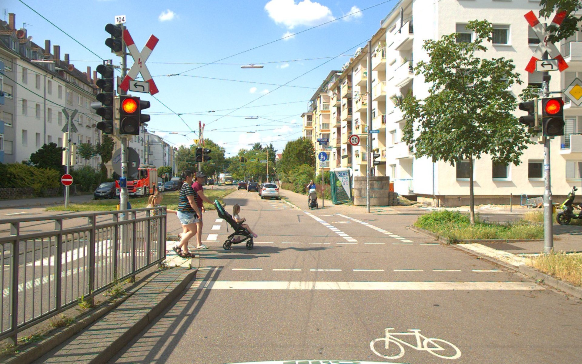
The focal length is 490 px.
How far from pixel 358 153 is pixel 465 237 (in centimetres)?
3987

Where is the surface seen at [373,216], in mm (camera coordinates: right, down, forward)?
(3707, 1701, 23353)

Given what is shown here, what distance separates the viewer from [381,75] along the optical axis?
46849mm

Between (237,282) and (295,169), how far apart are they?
68.5 meters

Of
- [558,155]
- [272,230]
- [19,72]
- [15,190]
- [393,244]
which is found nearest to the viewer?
[393,244]

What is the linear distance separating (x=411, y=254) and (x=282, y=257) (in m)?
2.72

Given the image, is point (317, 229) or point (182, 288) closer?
point (182, 288)

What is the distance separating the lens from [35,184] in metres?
43.1

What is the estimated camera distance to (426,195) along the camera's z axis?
34.0 m

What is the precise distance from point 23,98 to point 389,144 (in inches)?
1539

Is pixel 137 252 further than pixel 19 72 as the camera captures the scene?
No

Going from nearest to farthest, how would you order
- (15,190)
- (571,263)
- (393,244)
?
(571,263) → (393,244) → (15,190)

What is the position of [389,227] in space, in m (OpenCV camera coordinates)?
(3.26, 1.59, 16.97)

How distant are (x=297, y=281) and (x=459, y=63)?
10.7 metres

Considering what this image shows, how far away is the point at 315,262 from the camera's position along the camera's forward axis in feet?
29.8

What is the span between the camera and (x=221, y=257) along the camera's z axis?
9.63 m

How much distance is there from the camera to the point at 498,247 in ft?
36.7

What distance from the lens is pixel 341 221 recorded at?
62.8 ft

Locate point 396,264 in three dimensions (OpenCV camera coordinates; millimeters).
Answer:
(1833, 1480, 8943)

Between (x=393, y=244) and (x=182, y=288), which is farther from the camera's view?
(x=393, y=244)

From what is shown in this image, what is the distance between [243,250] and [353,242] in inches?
123

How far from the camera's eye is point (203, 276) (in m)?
7.83

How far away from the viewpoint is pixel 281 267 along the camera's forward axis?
8.50 metres
